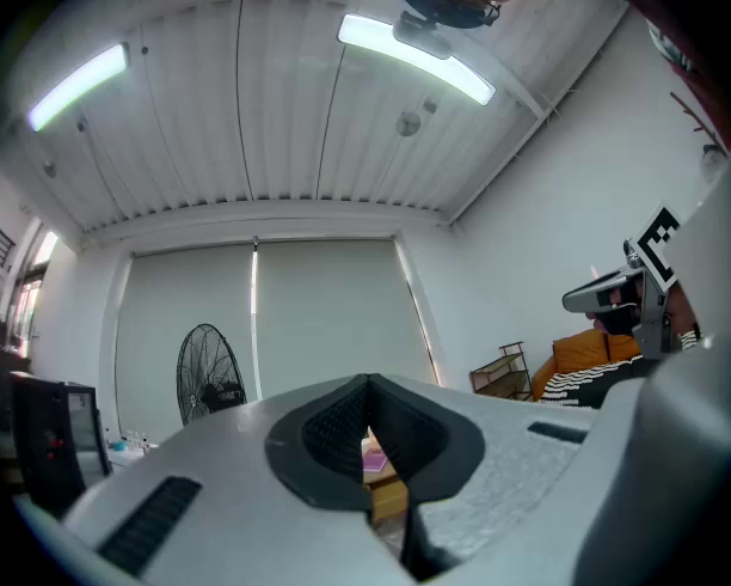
[INFO] point 481,304 vs point 386,371 farther: point 481,304
[INFO] point 425,177 vs point 252,218 farther: point 425,177
[INFO] point 529,310 z distance from camera (m): 1.92
[INFO] point 303,274 depth (from camera) (m): 1.98
[INFO] point 375,175 distance to camera (m): 1.96
[INFO] Distance (point 303,274, point 375,175) (m): 1.48
[INFO] Distance (point 252,218, point 481,304) (m): 3.27
